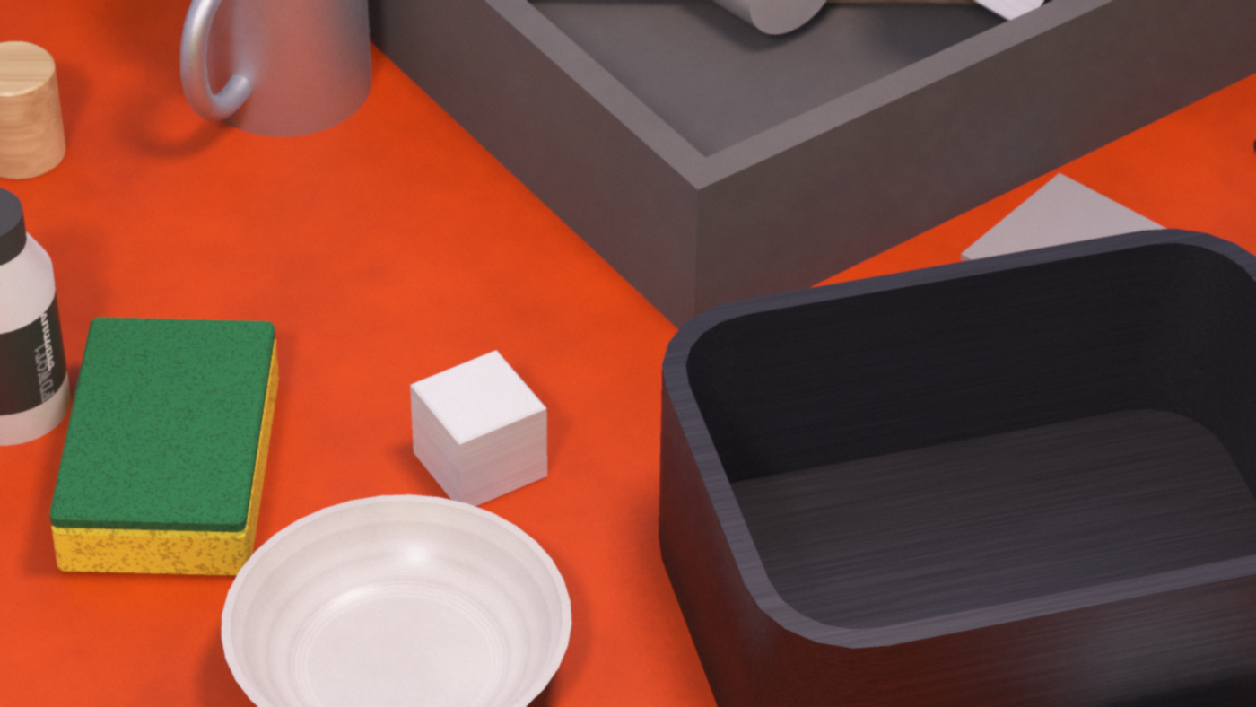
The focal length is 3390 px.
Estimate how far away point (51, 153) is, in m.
1.34
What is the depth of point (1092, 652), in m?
1.07
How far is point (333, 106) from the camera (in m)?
1.36
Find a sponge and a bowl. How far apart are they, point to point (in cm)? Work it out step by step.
Sponge: pixel (166, 447), depth: about 118.6 cm
Bowl: pixel (396, 609), depth: about 116.3 cm
Difference in the image plane: about 9.9 cm
Depth difference = 118.6 - 116.3 = 2.3 cm
Total distance = sqrt(difference in the image plane^2 + depth difference^2) = sqrt(9.9^2 + 2.3^2) = 10.2 cm
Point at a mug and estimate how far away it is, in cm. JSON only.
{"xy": [276, 63], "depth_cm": 133.3}
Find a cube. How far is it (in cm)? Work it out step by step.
Location: (479, 430)
Edges: (454, 367), (505, 492)
Apparent size = sqrt((505 - 454)^2 + (492 - 367)^2) = 135 px
Physical size: about 4.8 cm
Distance from the camera = focal length * physical size / apparent size = 3390 * 4.8 / 135 = 120.5 cm
